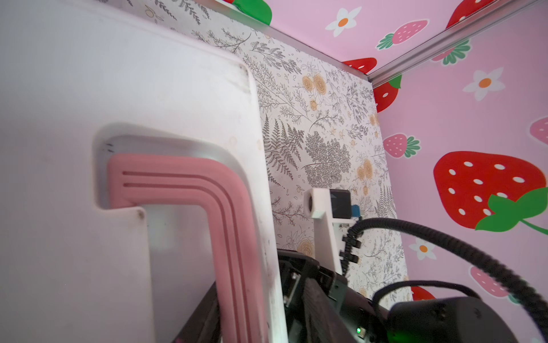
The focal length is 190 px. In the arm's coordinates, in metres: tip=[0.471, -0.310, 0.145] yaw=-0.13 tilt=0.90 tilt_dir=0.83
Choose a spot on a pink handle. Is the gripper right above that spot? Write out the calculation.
Pink handle: at (147, 179)
Where the gripper would land: (259, 289)
Error right in the image ≈ -0.054 m
Error up in the image ≈ 0.045 m
Image right, in the arm's axes = (cos(yaw), sin(yaw)) = (cos(-0.13), sin(-0.13)) = (0.992, -0.130)
Image up, in the arm's axes = (-sin(yaw), cos(yaw)) = (0.130, 0.992)
Move = error right × image right + error up × image up = -0.054 × (0.992, -0.130) + 0.045 × (0.130, 0.992) = (-0.048, 0.052) m
Target = tip + move = (0.471, -0.310) + (-0.048, 0.052) = (0.423, -0.258) m
Length of the move = √((-0.048)² + 0.052²) = 0.071 m
Lined up (within 0.02 m)? 0.071 ≥ 0.02, so no
